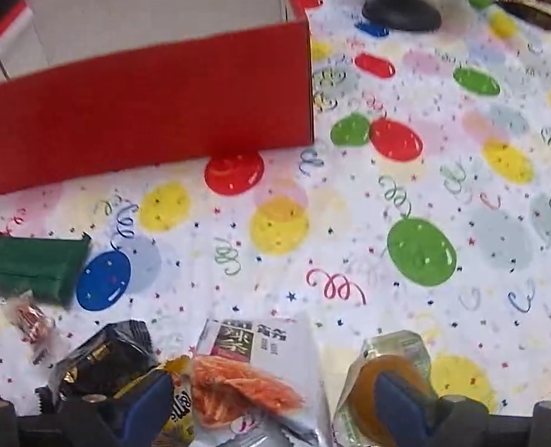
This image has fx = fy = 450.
Which is nearer in depth, the spot at [412, 39] or the spot at [64, 171]?
The spot at [64, 171].
Depth estimate for the spot at [2, 242], please.
Approximately 28.7 cm.
From where this photo was taken, how far away is the spot at [541, 415]?
Approximately 7.3 cm.
For this image, determine the depth of the spot at [475, 351].
Approximately 22.2 cm.
What's the distance from my viewpoint to the spot at [80, 230]?
Approximately 30.0 cm.
depth from camera for the spot at [51, 236]
Approximately 29.8 cm.
Judging from the image, how far is the spot at [80, 230] from the spot at [2, 242]?
Approximately 6.5 cm.
